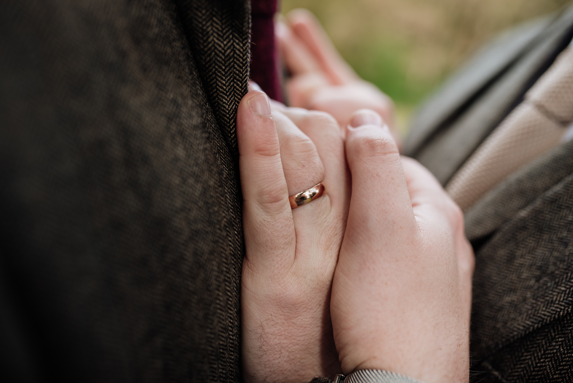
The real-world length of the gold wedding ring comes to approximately two centimetres.
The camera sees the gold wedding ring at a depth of nineteen centimetres.
